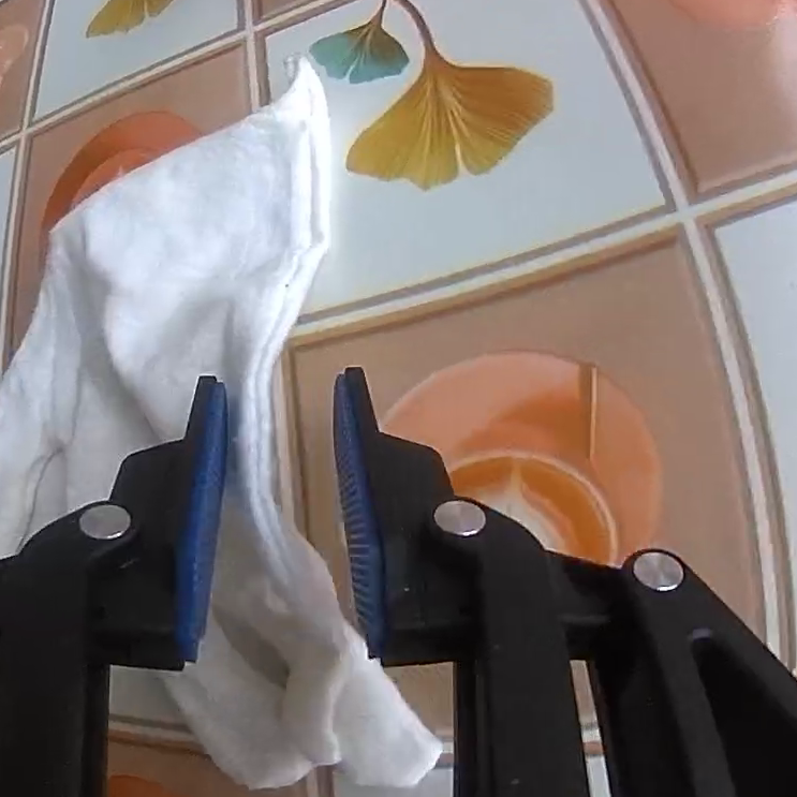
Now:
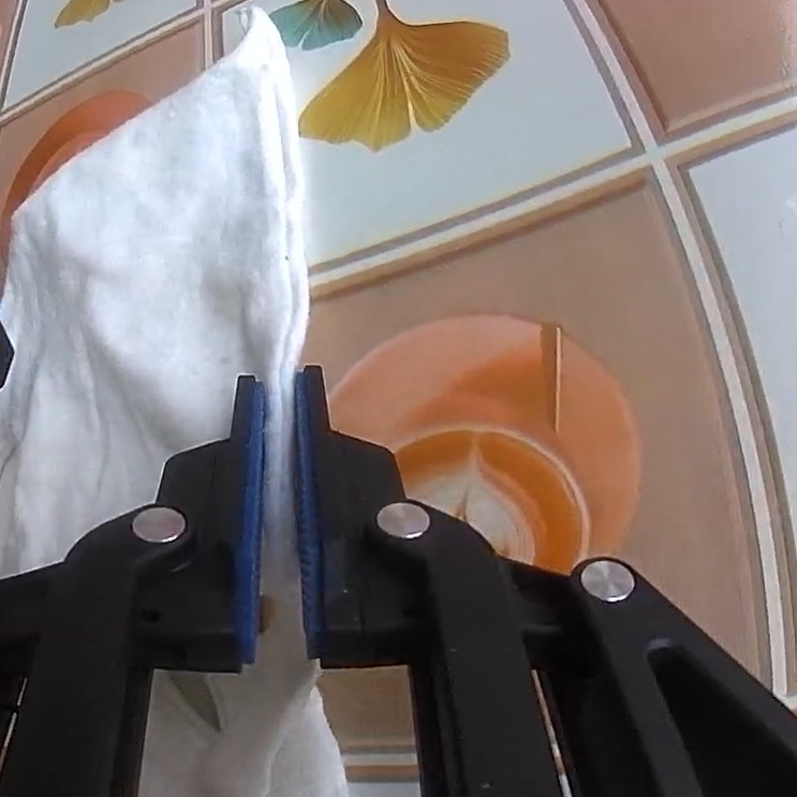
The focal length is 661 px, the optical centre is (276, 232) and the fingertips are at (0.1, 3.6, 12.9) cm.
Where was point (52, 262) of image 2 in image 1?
[84, 278]
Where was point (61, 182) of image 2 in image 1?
[98, 203]
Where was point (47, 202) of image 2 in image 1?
[83, 220]
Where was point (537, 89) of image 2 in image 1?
[579, 141]
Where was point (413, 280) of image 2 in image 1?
[461, 318]
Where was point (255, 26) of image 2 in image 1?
[300, 77]
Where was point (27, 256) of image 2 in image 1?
[64, 271]
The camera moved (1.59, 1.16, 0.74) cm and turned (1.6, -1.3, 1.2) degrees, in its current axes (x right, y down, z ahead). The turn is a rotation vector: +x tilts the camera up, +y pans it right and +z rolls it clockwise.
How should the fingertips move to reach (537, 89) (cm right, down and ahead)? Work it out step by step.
In image 1: (579, 141)
Lens distortion: noticeable, but triangulation still works here
Without the rotation = (579, 141) rotated by (-1.6, 1.3, -1.2) degrees = (594, 152)
Parallax in y = 152 - 89 = 63 px
Pixels from centre = 152 - 232 = -80 px
Depth = (focal length · move down - pixels from centre · move ahead) / parallax = (661 · 1.16 - (-80) · 0.74) / 63 = (766.76 - (-59.2)) / 63 = 825.96 / 63 = 13.1 cm
Right of the camera ≈ 5.6 cm
Down from the camera ≈ -3.1 cm
Offset = (right, down, depth) - fingertips = (5.6, -3.1, 13.1) - (0.1, 3.6, 12.9) = (5.5, -6.7, 0.2) cm
Between the fingers? no
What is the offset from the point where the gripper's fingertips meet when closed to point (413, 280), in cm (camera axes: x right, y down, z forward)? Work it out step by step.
In image 1: (461, 318)
Lens distortion: small
Without the rotation = (461, 318) rotated by (-1.6, 1.3, -1.2) degrees = (480, 333)
Parallax in x = 480 - 413 = 67 px
Pixels from centre = 480 - 276 = 204 px
Depth = (focal length · move right - pixels from centre · move ahead) / parallax = (661 · 1.59 - 204 · 0.74) / 67 = (1050.99 - 150.96) / 67 = 900.03 / 67 = 13.4 cm
Right of the camera = (x - centre x) · depth / focal length = (413 - 276) · 13.4 / 661 = 2.8 cm
Down from the camera = (y - centre y) · depth / focal length = (280 - 232) · 13.4 / 661 = 1.0 cm
Offset = (right, down, depth) - fingertips = (2.8, 1.0, 13.4) - (0.1, 3.6, 12.9) = (2.7, -2.6, 0.5) cm
Between the fingers? no
